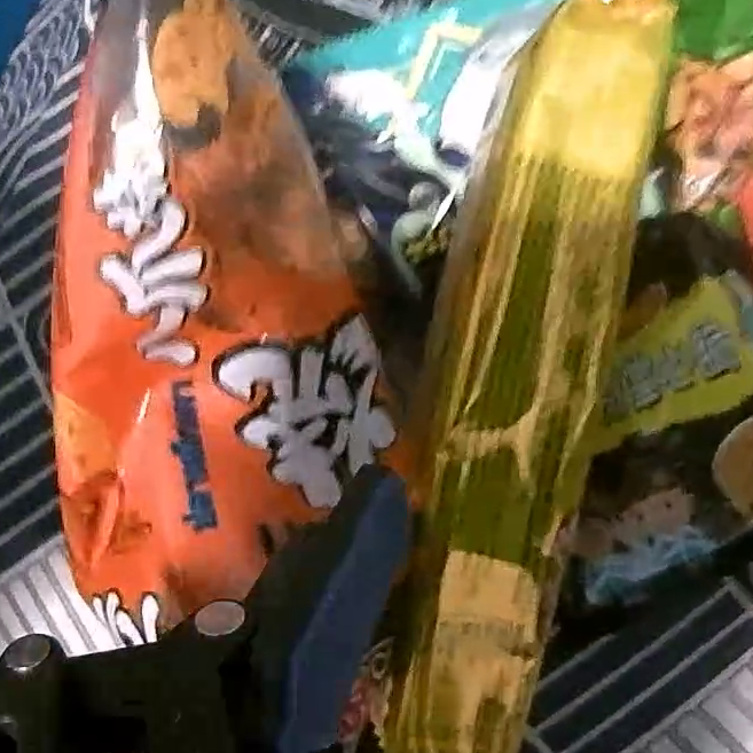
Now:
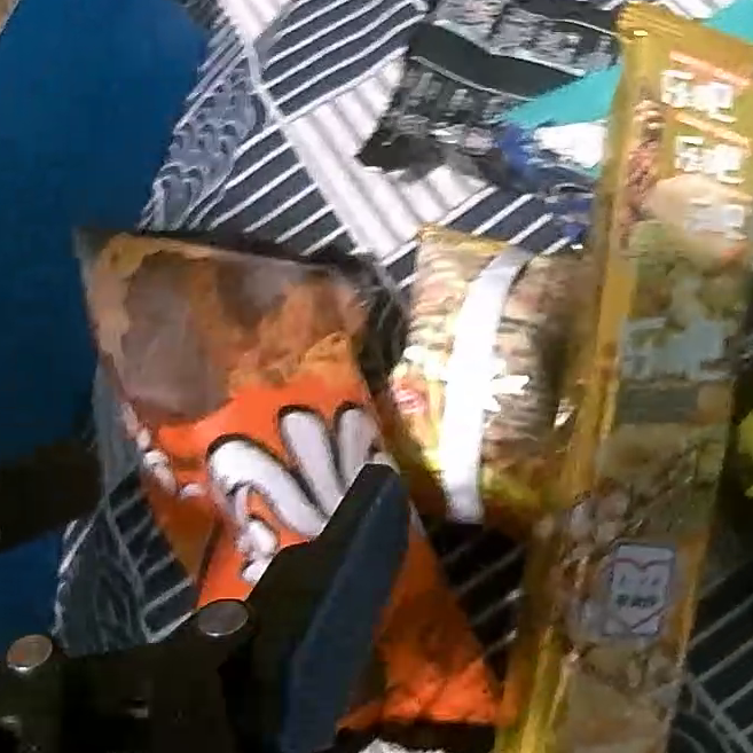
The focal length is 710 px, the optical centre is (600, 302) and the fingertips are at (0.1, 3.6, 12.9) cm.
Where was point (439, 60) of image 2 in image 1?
[253, 0]
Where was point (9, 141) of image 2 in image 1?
out of view
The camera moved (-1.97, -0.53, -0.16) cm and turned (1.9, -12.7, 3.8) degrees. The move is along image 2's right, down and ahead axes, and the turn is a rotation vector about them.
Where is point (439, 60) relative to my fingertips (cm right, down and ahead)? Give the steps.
In image 1: (253, 0)
Lens distortion: too large to triangulate
Depth ≈ 21.7 cm
Right of the camera ≈ -5.2 cm
Down from the camera ≈ -7.9 cm
Offset = (right, down, depth) − fingertips = (-5.2, -7.9, 21.7) − (0.1, 3.6, 12.9) = (-5.3, -11.5, 8.8) cm
Between the fingers? no
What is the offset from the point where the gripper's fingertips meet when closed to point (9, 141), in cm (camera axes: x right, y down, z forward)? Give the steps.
In image 1: out of view, so can't triangulate
Depth ≈ 19.0 cm
Right of the camera ≈ -22.0 cm
Down from the camera ≈ -6.0 cm
Offset = (right, down, depth) − fingertips = (-22.0, -6.0, 19.0) − (0.1, 3.6, 12.9) = (-22.1, -9.6, 6.1) cm
Between the fingers? no
